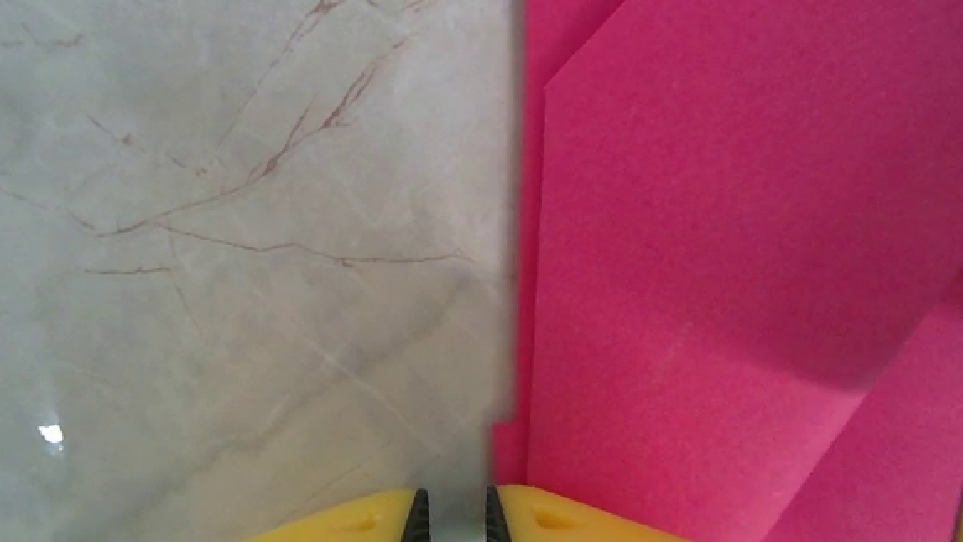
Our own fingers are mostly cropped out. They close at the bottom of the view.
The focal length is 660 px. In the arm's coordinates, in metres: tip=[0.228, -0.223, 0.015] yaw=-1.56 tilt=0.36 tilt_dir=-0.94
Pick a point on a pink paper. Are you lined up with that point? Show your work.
Pink paper: at (770, 165)
Going straight down, the gripper lands at: (453, 513)
Error right in the image ≈ 0.043 m
Error up in the image ≈ 0.049 m
Image right, in the arm's axes = (cos(yaw), sin(yaw)) = (cos(-1.56), sin(-1.56)) = (0.011, -1.000)
Image up, in the arm's axes = (-sin(yaw), cos(yaw)) = (1.000, 0.011)
Move = error right × image right + error up × image up = 0.043 × (0.011, -1.000) + 0.049 × (1.000, 0.011) = (0.049, -0.042) m
Goal = tip + move = (0.228, -0.223) + (0.049, -0.042) = (0.277, -0.265) m
Length of the move = √(0.049² + (-0.042)²) = 0.065 m
Lined up (within 0.02 m)? 0.065 ≥ 0.02, so no
